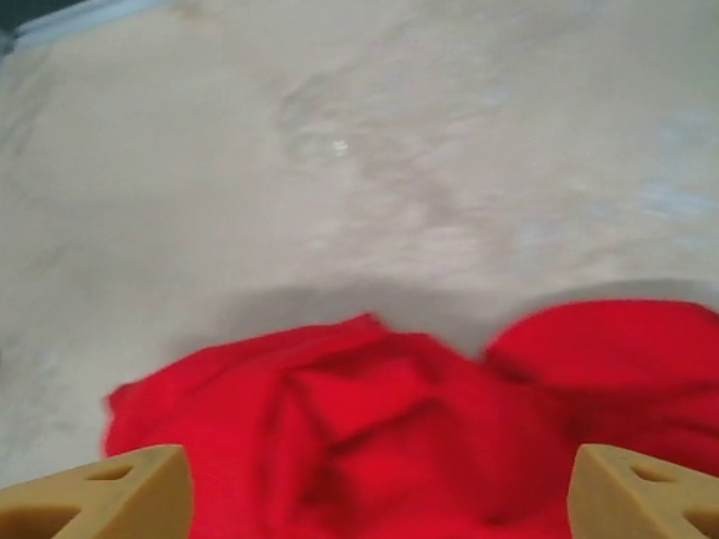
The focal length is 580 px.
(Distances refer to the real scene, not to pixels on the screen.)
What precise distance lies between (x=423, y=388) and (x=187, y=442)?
122 millimetres

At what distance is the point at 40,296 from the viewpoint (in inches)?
21.81

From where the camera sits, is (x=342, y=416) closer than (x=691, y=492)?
No

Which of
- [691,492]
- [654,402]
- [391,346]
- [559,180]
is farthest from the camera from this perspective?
[559,180]

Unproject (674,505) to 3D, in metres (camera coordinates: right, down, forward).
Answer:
(0.039, 0.029, 0.070)

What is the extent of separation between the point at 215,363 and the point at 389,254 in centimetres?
12.6

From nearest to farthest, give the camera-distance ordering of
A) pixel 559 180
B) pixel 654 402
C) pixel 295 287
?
1. pixel 654 402
2. pixel 559 180
3. pixel 295 287

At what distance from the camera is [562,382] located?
0.278 m

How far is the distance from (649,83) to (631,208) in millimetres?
73

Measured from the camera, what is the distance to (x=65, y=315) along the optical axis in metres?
0.527

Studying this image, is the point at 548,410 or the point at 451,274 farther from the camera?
the point at 451,274

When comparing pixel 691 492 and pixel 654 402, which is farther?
pixel 654 402

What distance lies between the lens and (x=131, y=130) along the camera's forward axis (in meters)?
0.543

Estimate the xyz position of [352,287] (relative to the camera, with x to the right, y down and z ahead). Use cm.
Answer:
(-0.4, 1.2, 38.0)

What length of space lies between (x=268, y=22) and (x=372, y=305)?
27.0 cm

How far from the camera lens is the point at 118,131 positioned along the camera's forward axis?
554mm

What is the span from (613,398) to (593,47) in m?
0.203

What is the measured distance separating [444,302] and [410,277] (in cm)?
2.9

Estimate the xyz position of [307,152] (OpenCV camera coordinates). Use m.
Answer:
(-0.038, -0.086, 0.427)

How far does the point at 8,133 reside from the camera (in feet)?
2.169

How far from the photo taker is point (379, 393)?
0.913 ft

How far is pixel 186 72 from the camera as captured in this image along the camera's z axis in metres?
0.523

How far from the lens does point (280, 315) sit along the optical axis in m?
0.405
